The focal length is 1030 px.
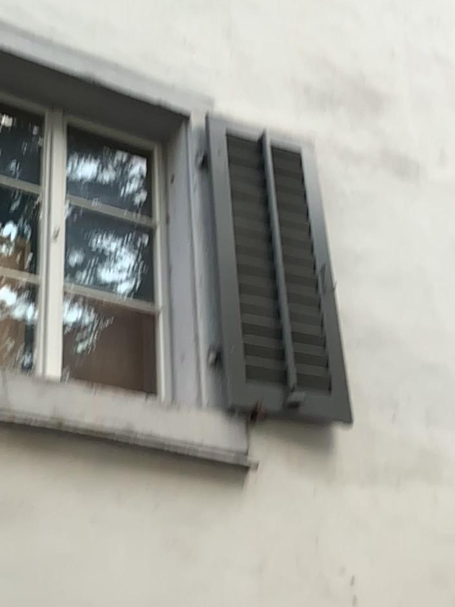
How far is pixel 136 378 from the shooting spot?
4.07m

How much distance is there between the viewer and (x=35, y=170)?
4.51 m

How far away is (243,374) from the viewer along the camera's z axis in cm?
392

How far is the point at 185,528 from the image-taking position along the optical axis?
3512 mm

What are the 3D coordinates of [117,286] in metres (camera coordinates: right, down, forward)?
(-0.44, -0.07, 4.11)

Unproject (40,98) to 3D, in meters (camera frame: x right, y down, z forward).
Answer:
(-0.77, -0.84, 4.19)

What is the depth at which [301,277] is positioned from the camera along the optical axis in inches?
168

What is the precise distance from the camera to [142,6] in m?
4.62

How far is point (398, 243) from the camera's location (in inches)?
191

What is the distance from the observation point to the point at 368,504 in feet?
13.2

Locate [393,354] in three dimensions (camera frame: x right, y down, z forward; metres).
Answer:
(0.71, 0.22, 4.49)

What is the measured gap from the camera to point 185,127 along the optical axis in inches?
173

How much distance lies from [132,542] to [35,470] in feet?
1.30
